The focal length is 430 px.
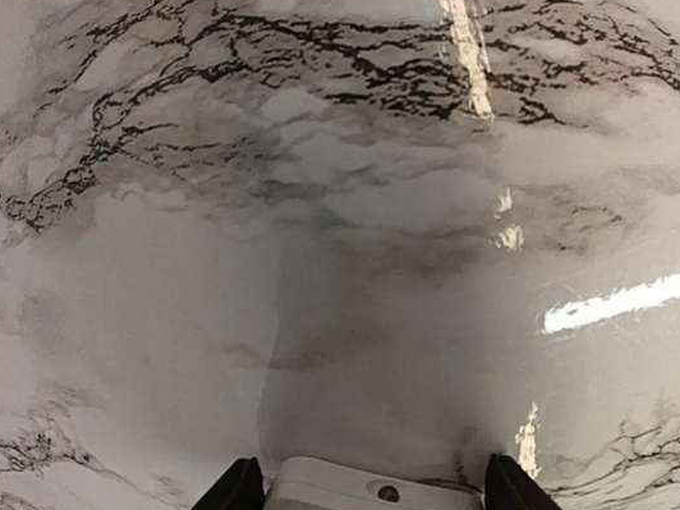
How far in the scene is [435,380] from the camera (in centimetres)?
8.5

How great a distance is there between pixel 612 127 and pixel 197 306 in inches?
3.47

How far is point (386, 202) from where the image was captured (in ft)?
0.243

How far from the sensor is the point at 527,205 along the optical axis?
70mm

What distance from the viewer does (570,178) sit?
0.220ft

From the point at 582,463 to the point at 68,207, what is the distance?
0.137m

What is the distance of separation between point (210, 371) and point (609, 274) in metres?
0.087

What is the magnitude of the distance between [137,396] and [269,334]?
46mm

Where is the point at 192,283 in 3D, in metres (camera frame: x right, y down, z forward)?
(-0.031, 0.006, 0.086)

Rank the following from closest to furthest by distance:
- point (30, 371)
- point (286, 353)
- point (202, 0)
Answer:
1. point (202, 0)
2. point (286, 353)
3. point (30, 371)

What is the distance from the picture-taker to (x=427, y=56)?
6.5cm

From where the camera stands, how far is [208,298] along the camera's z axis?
0.284 feet

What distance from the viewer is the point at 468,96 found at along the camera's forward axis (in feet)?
0.216

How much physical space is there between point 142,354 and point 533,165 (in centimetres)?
9.4

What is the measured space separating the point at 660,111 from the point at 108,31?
0.107 metres

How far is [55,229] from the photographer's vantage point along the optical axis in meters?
0.089

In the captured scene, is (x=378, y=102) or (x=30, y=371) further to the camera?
(x=30, y=371)

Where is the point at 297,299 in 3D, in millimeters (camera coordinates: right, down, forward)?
(-8, 9, 83)

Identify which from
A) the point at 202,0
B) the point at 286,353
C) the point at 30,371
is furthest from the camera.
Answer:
the point at 30,371

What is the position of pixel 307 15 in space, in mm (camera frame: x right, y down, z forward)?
(-6, -40, 66)

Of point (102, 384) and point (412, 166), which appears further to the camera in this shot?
point (102, 384)

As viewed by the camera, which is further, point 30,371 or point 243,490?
point 30,371

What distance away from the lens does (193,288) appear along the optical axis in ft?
0.284
